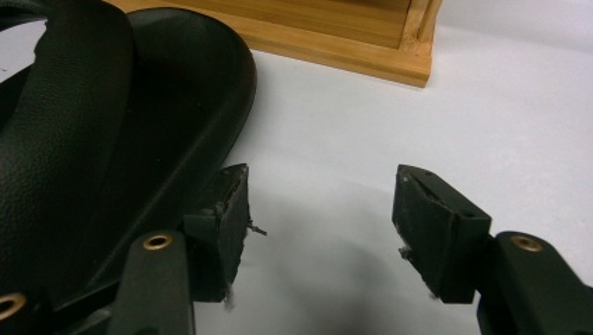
please estimate depth for the upright slipper at pixel (x=105, y=126)
[1] 4.1 cm
[2] 9.0 cm
Answer:
2
Which is nearest the camera out of pixel (x=361, y=98) and pixel (x=167, y=256)?
[1] pixel (x=361, y=98)
[2] pixel (x=167, y=256)
Answer:
2
camera to pixel (x=555, y=265) distance pls
[1] 12.2 cm
[2] 2.8 cm
[3] 5.8 cm
Answer:
3
Estimate depth: pixel (x=360, y=165).
[1] 7.1 cm
[2] 29.1 cm
[3] 58.8 cm
[4] 14.4 cm
Answer:
4
